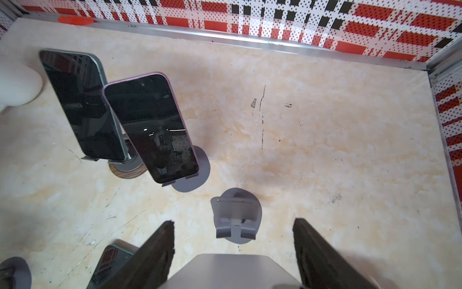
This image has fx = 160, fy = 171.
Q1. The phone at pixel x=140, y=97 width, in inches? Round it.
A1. I'd estimate 3 inches.

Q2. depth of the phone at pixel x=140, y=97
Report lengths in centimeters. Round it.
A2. 19 centimeters or so.

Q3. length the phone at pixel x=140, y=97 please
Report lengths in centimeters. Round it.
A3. It measures roughly 15 centimeters.

